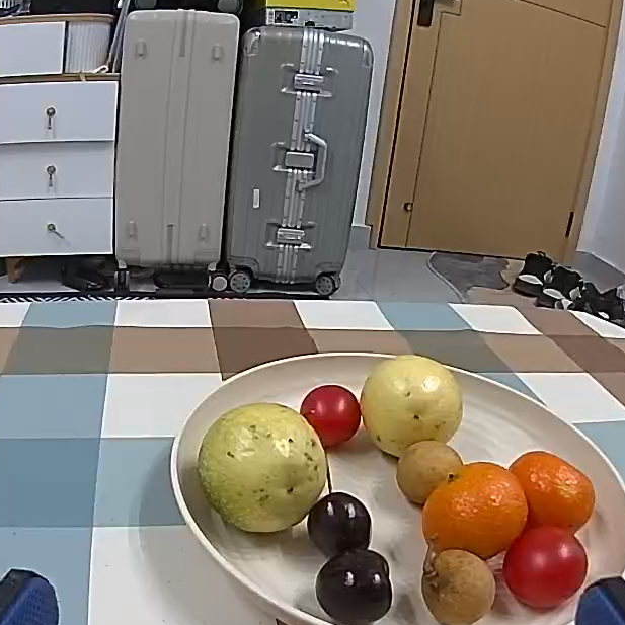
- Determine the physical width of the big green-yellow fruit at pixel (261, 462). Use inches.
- 2.2 inches.
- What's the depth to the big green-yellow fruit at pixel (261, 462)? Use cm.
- 25.5 centimeters.
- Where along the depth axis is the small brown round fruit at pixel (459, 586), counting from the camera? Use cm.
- 23.3 centimeters.
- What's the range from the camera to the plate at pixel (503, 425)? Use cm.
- 37.2 centimeters.
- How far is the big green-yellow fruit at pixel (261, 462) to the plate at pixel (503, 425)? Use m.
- 0.182 meters.
